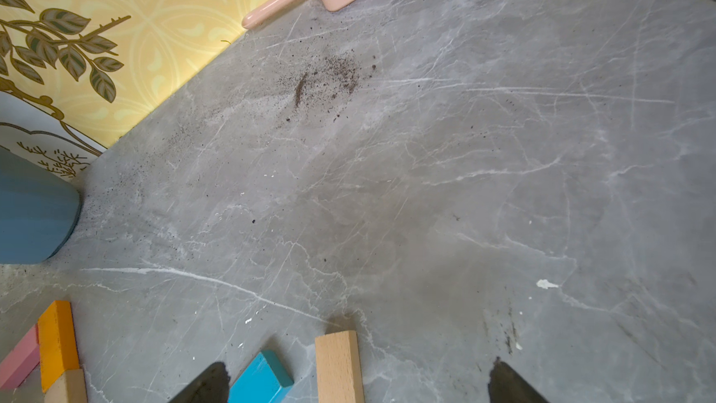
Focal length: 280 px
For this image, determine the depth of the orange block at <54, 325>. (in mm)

290 mm

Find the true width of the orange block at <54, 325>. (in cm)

4 cm

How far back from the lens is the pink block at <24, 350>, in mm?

294 mm

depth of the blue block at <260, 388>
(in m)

0.19 m

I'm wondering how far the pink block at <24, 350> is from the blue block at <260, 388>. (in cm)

31 cm

